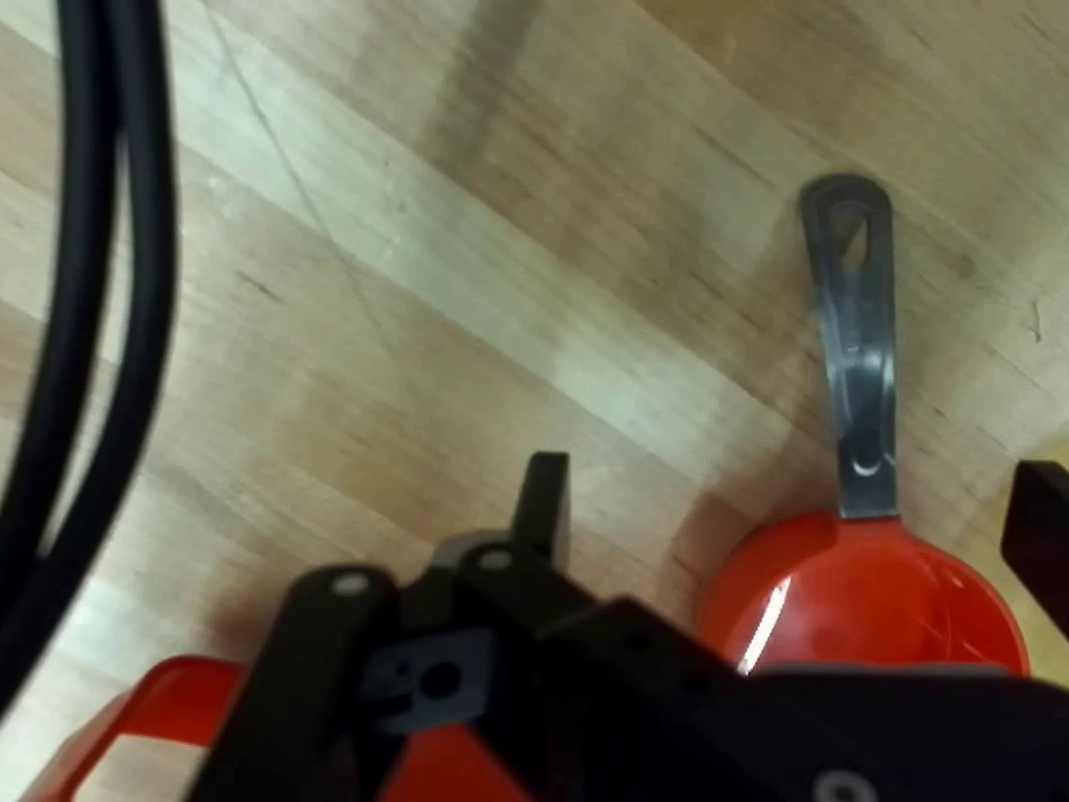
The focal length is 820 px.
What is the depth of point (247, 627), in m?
0.210
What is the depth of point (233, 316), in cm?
18.3
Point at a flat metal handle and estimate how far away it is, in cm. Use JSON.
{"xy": [859, 368], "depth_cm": 18.0}
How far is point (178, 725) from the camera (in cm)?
18.5
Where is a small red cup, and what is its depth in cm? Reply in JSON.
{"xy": [861, 603], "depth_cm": 21.3}
